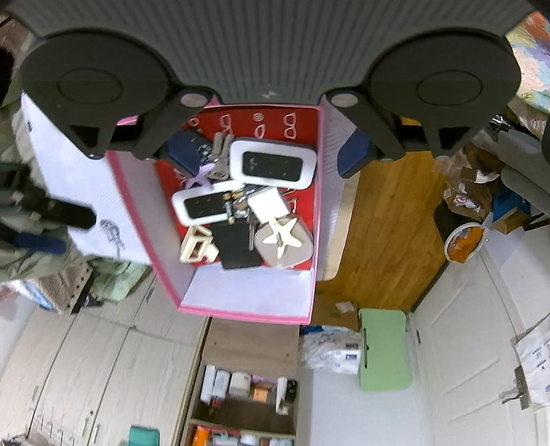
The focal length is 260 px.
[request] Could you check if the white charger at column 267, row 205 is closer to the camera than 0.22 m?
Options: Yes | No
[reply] No
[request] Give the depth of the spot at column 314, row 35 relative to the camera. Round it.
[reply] 0.04 m
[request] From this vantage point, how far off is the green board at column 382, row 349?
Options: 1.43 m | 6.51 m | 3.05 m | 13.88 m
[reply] 1.43 m
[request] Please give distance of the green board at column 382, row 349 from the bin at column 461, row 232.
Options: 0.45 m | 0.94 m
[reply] 0.94 m
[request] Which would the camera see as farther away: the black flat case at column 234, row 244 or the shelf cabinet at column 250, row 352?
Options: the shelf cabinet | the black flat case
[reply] the shelf cabinet
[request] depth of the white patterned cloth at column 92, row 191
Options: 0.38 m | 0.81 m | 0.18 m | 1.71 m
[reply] 0.38 m
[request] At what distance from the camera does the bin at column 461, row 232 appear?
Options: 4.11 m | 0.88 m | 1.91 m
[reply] 0.88 m
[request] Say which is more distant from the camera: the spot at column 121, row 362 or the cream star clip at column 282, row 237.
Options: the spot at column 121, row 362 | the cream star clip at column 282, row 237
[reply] the spot at column 121, row 362
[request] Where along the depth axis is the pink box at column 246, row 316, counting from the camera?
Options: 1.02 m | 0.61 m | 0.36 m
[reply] 0.36 m
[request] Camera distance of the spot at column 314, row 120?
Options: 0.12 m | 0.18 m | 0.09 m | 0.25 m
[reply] 0.25 m
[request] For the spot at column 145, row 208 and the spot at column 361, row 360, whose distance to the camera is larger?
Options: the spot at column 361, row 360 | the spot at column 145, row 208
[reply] the spot at column 361, row 360
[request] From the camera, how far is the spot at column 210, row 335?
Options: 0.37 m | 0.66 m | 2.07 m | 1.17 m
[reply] 1.17 m
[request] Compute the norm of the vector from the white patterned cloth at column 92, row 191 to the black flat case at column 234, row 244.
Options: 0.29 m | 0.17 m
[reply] 0.29 m
